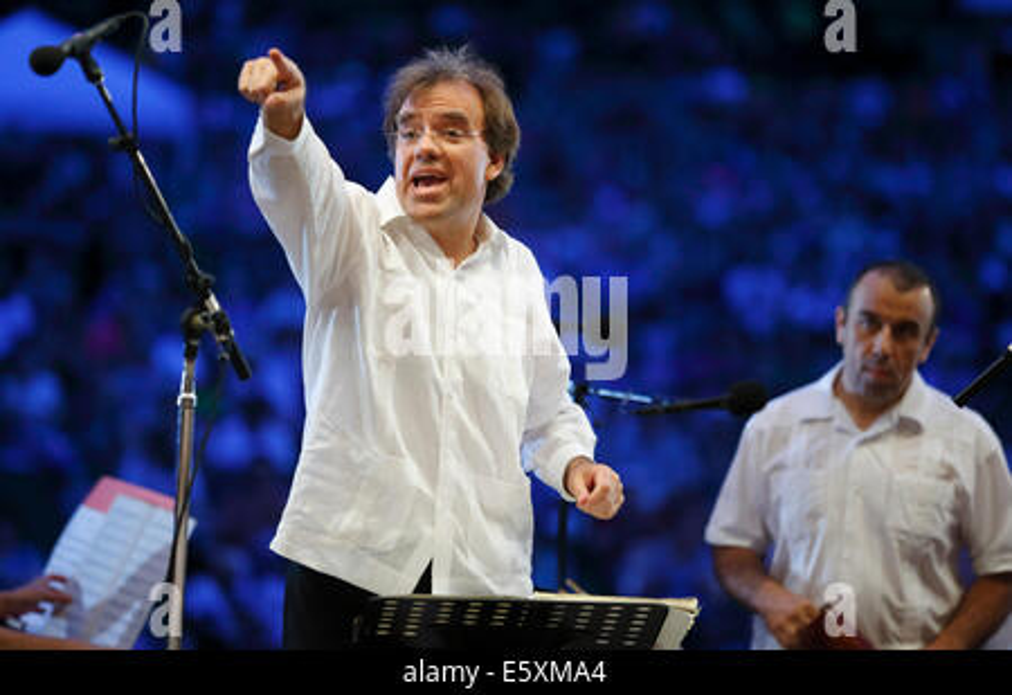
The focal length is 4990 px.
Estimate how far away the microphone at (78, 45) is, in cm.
717.0
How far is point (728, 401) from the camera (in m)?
7.799
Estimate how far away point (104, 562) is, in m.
7.813
